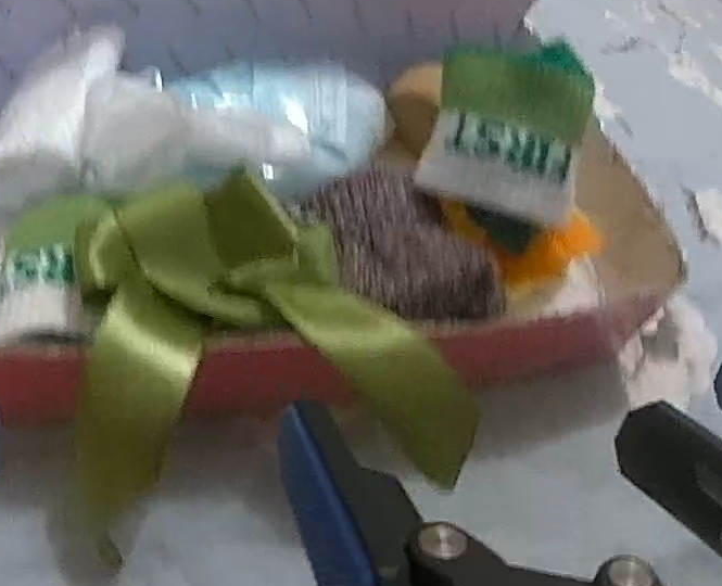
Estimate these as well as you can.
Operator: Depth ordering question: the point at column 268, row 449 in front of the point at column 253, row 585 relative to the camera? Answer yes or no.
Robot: no
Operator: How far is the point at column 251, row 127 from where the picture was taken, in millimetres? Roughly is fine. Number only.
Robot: 214
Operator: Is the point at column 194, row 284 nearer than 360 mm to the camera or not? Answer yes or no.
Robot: yes
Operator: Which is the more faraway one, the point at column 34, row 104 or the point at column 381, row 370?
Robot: point at column 34, row 104
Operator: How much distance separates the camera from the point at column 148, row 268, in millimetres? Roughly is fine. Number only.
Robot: 167
